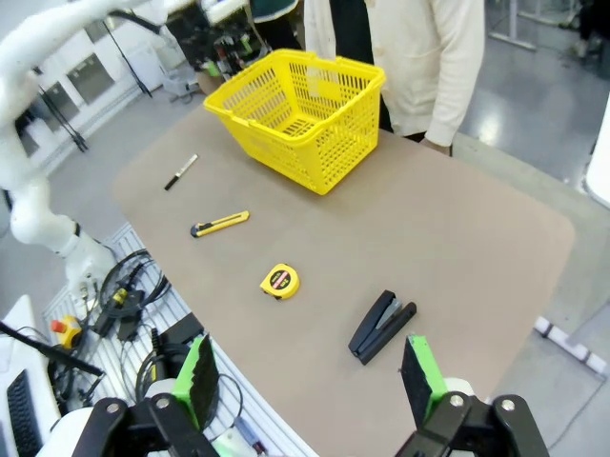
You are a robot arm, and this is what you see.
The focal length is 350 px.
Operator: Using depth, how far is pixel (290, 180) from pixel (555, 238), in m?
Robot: It comes to 0.571 metres.
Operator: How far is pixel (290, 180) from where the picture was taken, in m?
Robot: Pixel (290, 180) sits about 0.779 metres away.
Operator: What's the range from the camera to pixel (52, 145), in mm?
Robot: Somewhere near 3519 millimetres.
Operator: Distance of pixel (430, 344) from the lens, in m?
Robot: It's 0.490 metres away.
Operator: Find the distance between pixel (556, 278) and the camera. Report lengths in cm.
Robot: I'd estimate 47.7 centimetres.
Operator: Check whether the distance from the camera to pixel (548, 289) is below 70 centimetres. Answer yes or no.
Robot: Yes
